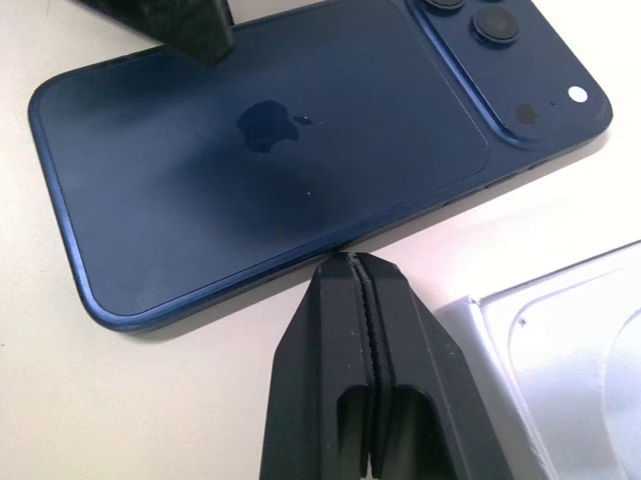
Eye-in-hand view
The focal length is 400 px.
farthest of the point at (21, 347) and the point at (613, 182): point at (613, 182)
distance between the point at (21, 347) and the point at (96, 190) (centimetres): 4.0
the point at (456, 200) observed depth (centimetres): 11.0
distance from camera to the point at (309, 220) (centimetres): 10.0
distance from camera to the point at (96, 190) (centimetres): 9.8
